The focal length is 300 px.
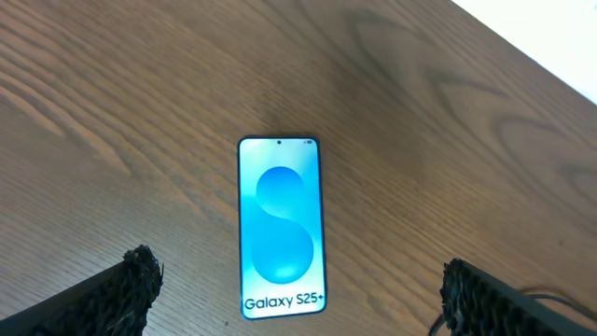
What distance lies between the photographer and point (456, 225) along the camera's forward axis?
31.5 centimetres

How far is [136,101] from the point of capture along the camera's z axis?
0.26 m

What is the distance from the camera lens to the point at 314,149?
0.28 metres

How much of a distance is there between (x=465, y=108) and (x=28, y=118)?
0.41 m

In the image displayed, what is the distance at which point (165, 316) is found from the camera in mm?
246

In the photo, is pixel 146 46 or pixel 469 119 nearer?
pixel 146 46

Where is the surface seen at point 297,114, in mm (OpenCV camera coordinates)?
(-4, -52, 293)

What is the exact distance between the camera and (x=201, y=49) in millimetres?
281

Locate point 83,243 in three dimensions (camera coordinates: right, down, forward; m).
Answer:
(-0.174, 0.060, 0.241)

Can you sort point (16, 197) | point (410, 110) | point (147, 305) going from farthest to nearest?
point (410, 110)
point (16, 197)
point (147, 305)

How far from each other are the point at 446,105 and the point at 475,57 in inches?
2.93

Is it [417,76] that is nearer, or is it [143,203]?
[143,203]

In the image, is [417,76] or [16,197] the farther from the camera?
[417,76]

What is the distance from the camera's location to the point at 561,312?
12.95 inches

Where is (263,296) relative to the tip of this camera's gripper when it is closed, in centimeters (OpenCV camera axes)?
(-3.1, 7.5, 16.2)

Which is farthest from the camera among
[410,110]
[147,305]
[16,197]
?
[410,110]

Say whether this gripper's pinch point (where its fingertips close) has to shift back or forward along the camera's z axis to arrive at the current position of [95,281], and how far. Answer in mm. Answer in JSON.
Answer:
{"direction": "back", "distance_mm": 21}

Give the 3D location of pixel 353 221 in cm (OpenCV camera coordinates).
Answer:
(5.0, 5.1, 29.2)

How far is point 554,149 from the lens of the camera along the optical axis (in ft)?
1.17

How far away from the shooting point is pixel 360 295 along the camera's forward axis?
28.4 centimetres

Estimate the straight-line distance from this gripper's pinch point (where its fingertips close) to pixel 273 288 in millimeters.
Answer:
180

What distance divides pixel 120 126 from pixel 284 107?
145 mm

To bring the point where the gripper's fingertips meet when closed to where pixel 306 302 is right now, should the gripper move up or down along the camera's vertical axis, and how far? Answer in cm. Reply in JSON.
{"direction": "down", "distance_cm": 8.3}

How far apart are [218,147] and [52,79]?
147 millimetres

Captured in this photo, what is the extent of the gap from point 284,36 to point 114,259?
252mm

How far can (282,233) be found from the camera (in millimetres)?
267

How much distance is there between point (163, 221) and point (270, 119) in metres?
0.13
